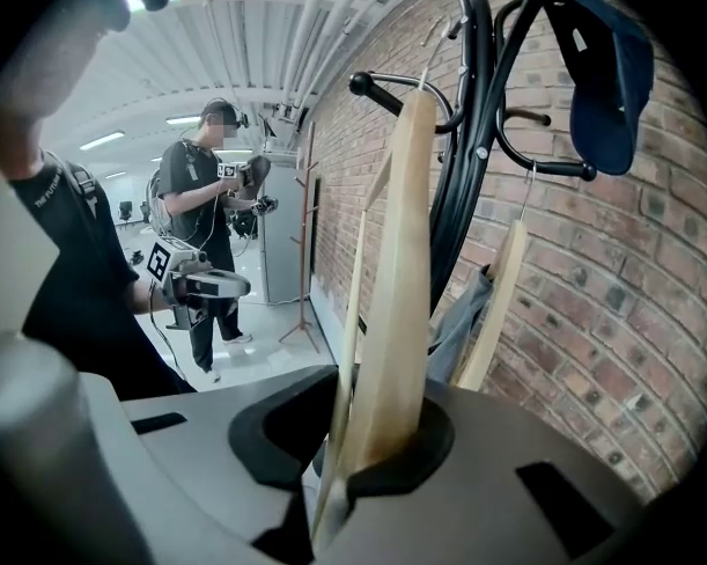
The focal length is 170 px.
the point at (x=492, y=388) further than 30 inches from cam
No.
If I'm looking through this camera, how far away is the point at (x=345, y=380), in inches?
3.8 inches.
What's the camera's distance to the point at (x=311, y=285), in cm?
208.5 centimeters.
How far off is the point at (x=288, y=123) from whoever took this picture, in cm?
238.4 centimeters.
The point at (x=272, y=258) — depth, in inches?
67.9 inches.
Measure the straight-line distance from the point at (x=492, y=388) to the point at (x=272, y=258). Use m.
1.905 meters.
